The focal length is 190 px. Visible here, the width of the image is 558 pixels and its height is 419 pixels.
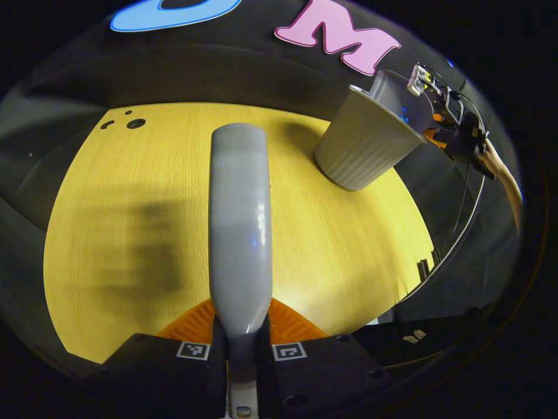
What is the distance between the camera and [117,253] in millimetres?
190

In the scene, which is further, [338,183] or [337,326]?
[338,183]

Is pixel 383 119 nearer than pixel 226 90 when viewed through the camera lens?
Yes

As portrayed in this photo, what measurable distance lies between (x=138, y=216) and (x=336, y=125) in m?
0.455

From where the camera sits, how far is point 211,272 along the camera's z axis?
0.330 feet

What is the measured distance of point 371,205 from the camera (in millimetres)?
478

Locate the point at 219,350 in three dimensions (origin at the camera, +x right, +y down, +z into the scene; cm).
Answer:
(-2.5, 8.2, 6.5)

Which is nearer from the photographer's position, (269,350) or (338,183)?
(269,350)

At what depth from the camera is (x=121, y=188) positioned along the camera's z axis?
24.2 centimetres

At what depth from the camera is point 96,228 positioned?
0.188m

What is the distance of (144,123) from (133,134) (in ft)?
0.192

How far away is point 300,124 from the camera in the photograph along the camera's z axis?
23.01 inches

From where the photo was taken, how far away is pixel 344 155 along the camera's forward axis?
0.393 meters

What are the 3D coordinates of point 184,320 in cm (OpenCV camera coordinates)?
(-5.5, 8.0, 8.6)

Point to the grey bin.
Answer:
(365,142)

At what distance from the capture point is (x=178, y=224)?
0.258 meters

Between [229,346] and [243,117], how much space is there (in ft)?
1.908
